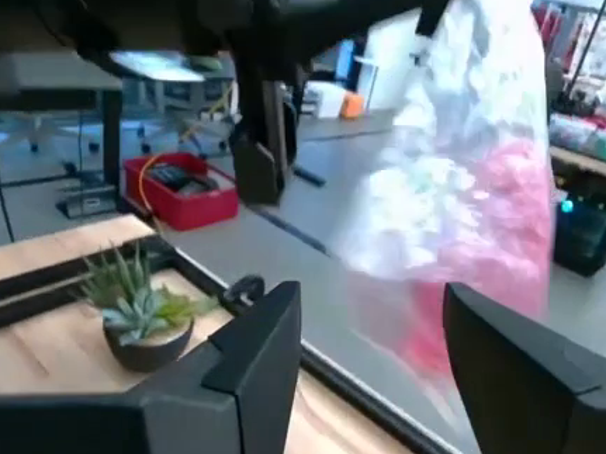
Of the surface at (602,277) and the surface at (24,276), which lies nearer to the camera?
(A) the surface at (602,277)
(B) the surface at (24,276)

B

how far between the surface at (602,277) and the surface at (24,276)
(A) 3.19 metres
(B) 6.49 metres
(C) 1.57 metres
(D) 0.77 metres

A

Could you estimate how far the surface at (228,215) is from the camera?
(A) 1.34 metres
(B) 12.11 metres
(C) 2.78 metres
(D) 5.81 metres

C

